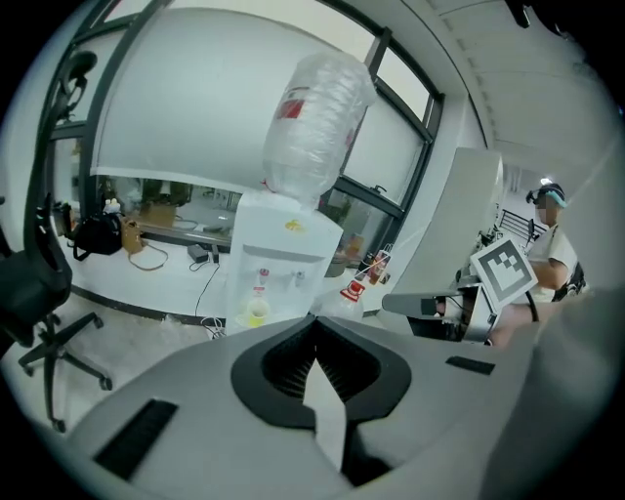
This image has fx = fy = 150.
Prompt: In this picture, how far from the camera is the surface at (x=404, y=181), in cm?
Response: 127.5 cm.

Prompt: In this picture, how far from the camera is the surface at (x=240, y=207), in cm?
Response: 31.0 cm.

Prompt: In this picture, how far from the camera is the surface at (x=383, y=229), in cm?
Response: 150.5 cm.

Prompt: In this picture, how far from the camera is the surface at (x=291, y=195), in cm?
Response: 41.3 cm.

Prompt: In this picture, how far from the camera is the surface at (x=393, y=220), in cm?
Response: 145.6 cm.

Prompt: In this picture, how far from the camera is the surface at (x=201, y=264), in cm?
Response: 70.6 cm.

